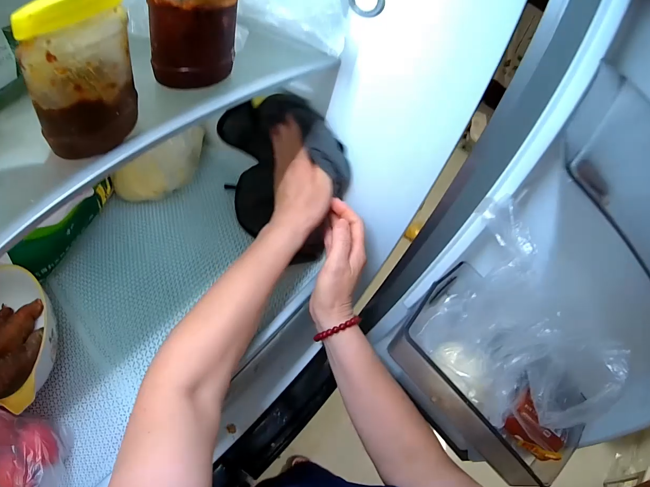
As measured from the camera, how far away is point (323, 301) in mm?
358

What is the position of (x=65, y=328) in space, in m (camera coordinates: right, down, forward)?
(-0.335, 0.113, 0.316)

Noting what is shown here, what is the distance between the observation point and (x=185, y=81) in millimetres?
219

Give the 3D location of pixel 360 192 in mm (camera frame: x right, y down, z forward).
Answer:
(48, -68, 429)

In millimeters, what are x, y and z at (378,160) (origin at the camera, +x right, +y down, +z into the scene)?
(65, -100, 380)

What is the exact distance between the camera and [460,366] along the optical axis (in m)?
0.301

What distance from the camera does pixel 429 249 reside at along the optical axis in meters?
0.405

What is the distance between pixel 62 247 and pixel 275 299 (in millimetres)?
306

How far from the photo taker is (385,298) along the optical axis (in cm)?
53.1

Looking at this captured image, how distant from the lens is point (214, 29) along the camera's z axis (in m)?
0.195

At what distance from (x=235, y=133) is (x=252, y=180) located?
7.7 centimetres

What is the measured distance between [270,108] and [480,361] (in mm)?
380

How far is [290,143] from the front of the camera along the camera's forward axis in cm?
39.3

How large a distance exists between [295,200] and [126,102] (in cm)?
22.8

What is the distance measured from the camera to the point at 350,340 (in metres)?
0.356

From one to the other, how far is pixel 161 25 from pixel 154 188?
0.301 metres

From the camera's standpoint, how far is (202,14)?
0.175 m
